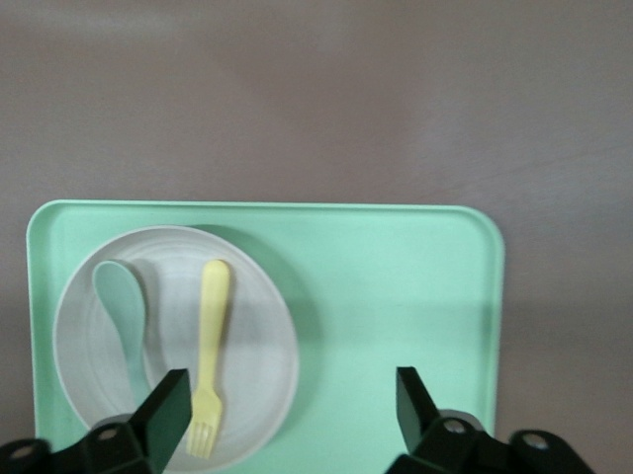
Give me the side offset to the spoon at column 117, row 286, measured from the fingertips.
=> left: 14.6 cm
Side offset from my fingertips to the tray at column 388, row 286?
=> right: 6.5 cm
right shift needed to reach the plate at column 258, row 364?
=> no
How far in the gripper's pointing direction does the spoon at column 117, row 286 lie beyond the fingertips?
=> 13.8 cm
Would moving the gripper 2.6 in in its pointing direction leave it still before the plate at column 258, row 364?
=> yes
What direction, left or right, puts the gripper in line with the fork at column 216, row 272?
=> left
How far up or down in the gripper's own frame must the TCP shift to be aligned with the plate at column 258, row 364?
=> down: 5.8 cm
